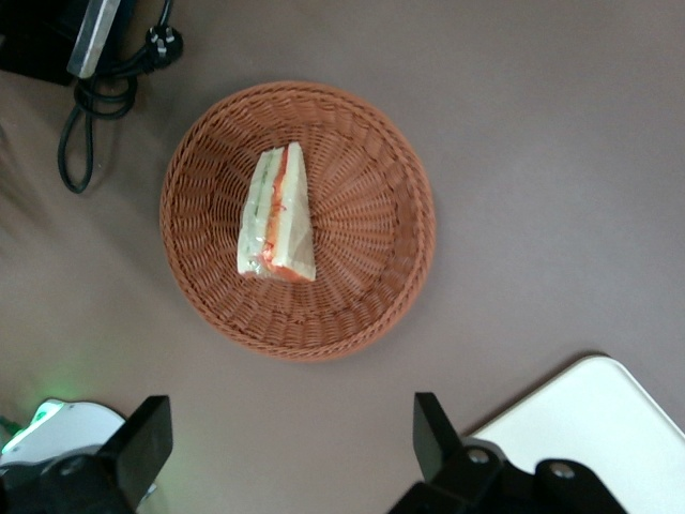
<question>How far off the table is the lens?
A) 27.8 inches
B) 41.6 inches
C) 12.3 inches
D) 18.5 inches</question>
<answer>D) 18.5 inches</answer>
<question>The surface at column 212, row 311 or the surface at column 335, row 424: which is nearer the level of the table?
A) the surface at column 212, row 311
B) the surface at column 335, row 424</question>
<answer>B) the surface at column 335, row 424</answer>
